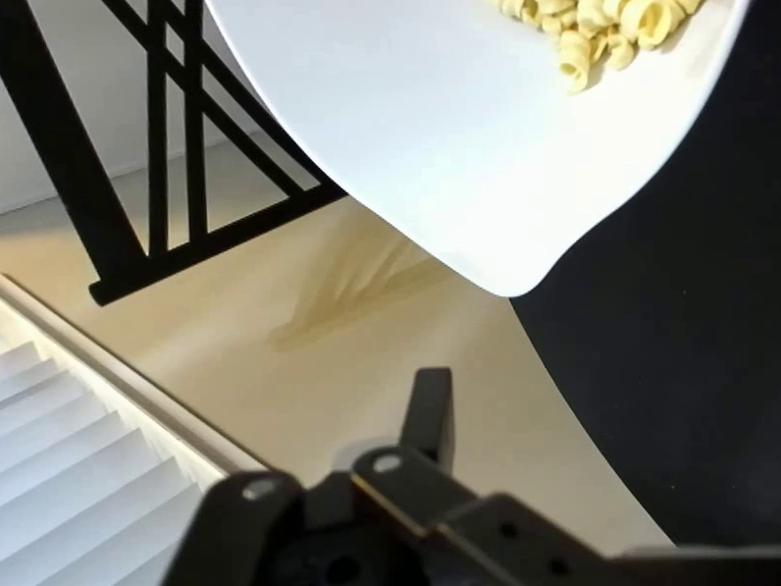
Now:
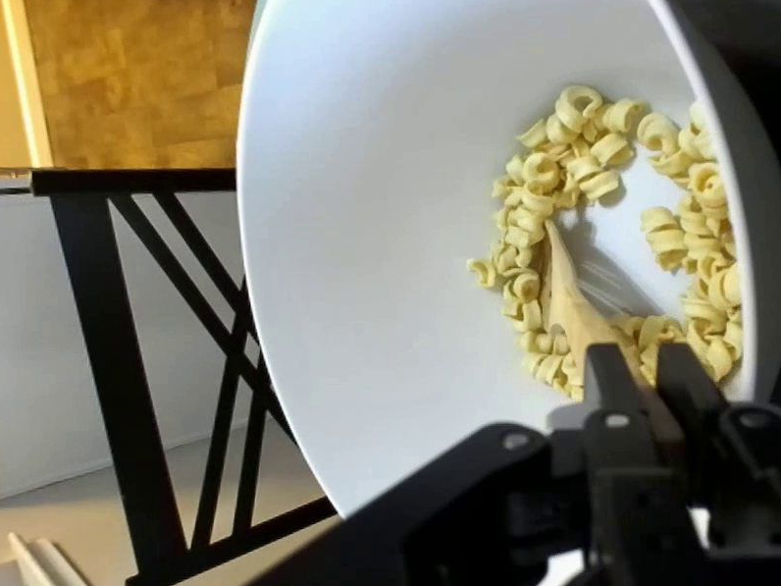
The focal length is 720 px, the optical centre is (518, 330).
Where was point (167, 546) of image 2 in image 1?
[125, 253]
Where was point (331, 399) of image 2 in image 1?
[281, 36]
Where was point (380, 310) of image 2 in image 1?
out of view
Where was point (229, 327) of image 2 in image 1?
[142, 15]
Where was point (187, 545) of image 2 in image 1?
[145, 251]
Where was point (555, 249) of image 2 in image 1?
out of view
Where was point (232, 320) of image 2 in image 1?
[145, 7]
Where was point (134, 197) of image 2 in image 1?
out of view
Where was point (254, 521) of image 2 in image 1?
[211, 228]
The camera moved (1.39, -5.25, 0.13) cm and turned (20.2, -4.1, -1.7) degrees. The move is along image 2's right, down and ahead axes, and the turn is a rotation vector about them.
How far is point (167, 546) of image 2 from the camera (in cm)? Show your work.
Same point in image 1: (125, 253)
Lens distortion: small
With the camera's turn undone = (125, 253) rotated by (-20.2, 4.1, 1.7) degrees = (181, 498)
Shift in y = 498 - 546 = -48 px
Pixels from centre = 498 - 330 = 168 px
Depth = (focal length × move down - pixels from centre × move ahead) / shift = (720 × (-5.25) - 168 × 0.13) / (-48) = (-3780 - 21.84) / (-48) = -3801.84 / (-48) = 79.2 cm
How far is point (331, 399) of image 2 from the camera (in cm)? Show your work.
Same point in image 1: (281, 36)
Lens distortion: small
With the camera's turn undone = (281, 36) rotated by (-20.2, 4.1, 1.7) degrees = (357, 302)
Shift in y = 302 - 399 = -97 px
Pixels from centre = 302 - 330 = -28 px
Depth = (focal length × move down - pixels from centre × move ahead) / shift = (720 × (-5.25) - (-28) × 0.13) / (-97) = (-3780 - (-3.64)) / (-97) = -3776.36 / (-97) = 38.9 cm
